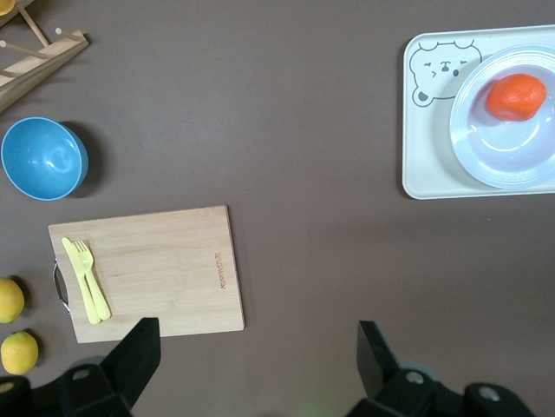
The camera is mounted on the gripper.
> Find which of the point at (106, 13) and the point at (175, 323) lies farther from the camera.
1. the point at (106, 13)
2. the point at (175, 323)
2.
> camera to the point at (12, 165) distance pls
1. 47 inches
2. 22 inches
2.
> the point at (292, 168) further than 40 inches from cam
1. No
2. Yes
1.
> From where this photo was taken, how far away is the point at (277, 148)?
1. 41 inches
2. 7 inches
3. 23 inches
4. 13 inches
3.
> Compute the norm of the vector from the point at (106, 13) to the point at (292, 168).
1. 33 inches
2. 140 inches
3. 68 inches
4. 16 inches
4.
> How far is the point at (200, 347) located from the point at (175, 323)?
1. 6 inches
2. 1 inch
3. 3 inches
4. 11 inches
3.
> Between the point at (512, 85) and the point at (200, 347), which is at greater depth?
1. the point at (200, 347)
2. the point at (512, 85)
1.
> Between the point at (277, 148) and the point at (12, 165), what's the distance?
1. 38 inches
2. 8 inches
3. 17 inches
3.
